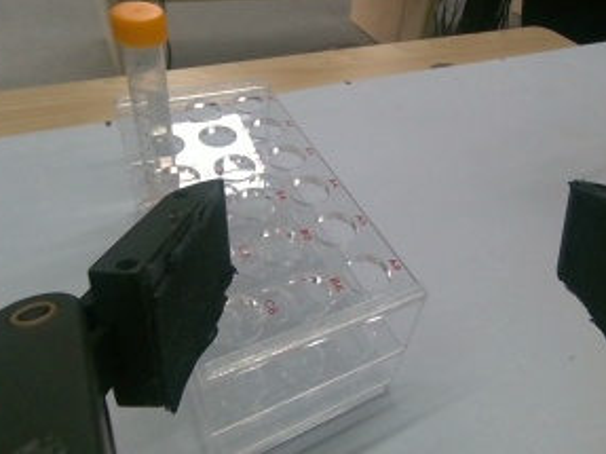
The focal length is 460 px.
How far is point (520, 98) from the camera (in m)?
0.439
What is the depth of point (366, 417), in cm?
19.6
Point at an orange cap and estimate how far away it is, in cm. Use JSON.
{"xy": [138, 17], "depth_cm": 17.9}
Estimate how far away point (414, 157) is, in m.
0.343
